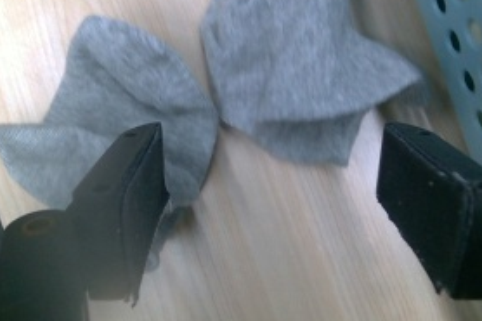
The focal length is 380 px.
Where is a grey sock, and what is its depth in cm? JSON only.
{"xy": [302, 75], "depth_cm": 13.5}
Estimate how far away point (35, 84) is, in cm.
17.6
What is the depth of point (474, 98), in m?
0.135
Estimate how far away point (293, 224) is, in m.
0.164
